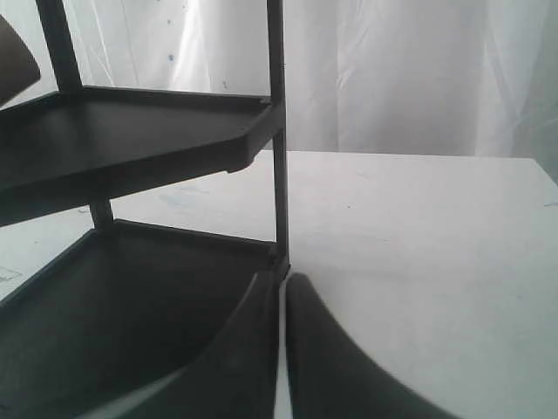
Input: If we only count the gripper's forward direction, how far is the corner post seen at column 279, row 175 from the fingertips?
Output: 0.268 meters
Input: Is the gripper lined up with the corner post seen at column 279, row 175 to within 0.03 meters? Reply YES or NO.
Output: NO
